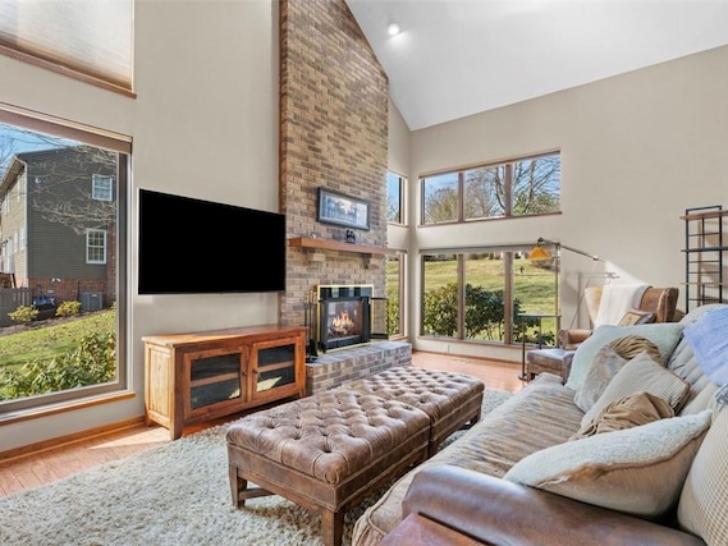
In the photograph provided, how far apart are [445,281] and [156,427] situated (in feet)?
15.0

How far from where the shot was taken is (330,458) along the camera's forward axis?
1.61 meters

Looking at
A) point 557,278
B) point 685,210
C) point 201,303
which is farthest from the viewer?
point 557,278

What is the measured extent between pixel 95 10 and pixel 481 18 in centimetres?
416

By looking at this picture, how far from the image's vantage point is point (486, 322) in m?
5.93

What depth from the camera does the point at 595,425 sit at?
1.26 m

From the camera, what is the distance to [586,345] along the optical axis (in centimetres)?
247

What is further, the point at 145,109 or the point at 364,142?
the point at 364,142

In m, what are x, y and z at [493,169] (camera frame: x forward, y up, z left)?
(5.93, 1.59, -1.98)

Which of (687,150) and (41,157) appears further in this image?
(687,150)

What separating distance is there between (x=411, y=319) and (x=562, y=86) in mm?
4039

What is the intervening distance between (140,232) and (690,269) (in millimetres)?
5681

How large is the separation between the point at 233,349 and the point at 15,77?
2.40 m

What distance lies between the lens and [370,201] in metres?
5.58

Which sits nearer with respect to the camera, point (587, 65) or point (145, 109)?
point (145, 109)

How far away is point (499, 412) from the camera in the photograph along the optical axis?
2.01 meters

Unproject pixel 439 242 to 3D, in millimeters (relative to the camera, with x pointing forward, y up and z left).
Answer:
(6381, 507, -1248)

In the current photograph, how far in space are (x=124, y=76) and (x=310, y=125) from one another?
1982 mm

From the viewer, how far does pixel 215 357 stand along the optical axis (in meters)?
3.13

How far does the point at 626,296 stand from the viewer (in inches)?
165

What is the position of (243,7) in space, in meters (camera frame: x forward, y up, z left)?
(3.98, 2.75, 1.24)

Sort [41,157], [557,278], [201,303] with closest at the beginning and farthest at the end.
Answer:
[41,157] < [201,303] < [557,278]

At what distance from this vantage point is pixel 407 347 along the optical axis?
4.99 metres
